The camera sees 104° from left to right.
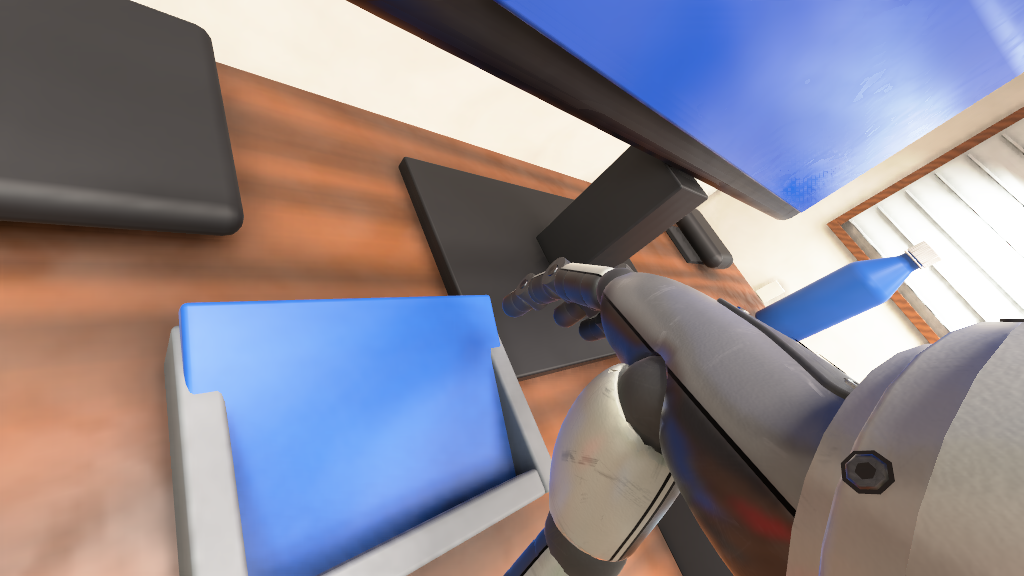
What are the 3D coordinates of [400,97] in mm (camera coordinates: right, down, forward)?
(-370, -633, 1333)

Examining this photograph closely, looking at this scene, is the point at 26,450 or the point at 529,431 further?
the point at 529,431

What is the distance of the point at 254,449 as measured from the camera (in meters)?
0.131

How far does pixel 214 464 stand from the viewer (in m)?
0.119

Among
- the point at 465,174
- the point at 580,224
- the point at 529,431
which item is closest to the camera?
the point at 529,431

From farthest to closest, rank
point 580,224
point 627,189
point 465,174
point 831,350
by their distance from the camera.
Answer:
point 831,350 → point 465,174 → point 580,224 → point 627,189

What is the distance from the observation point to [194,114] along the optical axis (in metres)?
0.185

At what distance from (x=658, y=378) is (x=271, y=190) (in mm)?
228

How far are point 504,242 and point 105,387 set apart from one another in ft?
0.757

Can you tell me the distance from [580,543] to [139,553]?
0.134 meters

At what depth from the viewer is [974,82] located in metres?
0.307

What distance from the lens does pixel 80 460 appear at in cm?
12.3

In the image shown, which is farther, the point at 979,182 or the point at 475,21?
the point at 979,182

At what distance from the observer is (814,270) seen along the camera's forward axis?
2685 mm

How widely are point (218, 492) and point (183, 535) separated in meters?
0.015

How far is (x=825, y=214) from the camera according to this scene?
2642mm

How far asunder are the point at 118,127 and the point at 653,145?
24.1cm

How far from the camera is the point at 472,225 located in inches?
11.74

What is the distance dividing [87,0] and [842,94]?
39.4 centimetres

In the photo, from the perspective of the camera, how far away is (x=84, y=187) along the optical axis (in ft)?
0.461

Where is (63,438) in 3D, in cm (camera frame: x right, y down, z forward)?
(-13.8, 4.6, 12.4)

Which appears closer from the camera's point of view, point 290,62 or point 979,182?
point 290,62

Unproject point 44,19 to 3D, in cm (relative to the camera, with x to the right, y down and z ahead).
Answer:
(-19.3, -11.1, 16.5)
